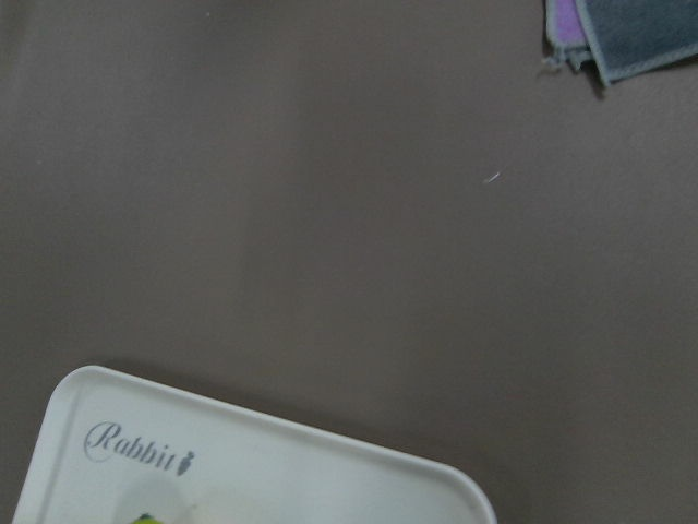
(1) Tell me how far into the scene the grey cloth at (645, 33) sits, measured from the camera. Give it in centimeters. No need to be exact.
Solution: approximately 29 centimeters
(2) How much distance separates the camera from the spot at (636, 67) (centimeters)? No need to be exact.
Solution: approximately 29 centimeters
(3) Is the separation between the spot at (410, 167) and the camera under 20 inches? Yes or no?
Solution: yes
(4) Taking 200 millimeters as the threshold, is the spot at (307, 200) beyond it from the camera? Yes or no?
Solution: yes
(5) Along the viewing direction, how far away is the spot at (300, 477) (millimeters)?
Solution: approximately 299 millimeters
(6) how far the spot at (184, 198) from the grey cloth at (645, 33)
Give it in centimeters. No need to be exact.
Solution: approximately 31 centimeters
